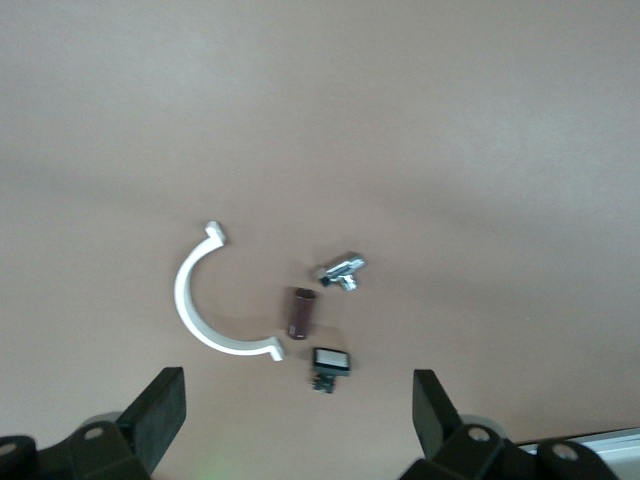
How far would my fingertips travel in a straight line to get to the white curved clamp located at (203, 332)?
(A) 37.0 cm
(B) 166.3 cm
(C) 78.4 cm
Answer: (A) 37.0 cm
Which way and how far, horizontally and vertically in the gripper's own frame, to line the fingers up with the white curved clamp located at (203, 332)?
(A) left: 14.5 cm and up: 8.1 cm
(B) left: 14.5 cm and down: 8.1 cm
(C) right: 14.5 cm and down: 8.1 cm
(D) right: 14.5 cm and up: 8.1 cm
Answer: (B) left: 14.5 cm and down: 8.1 cm
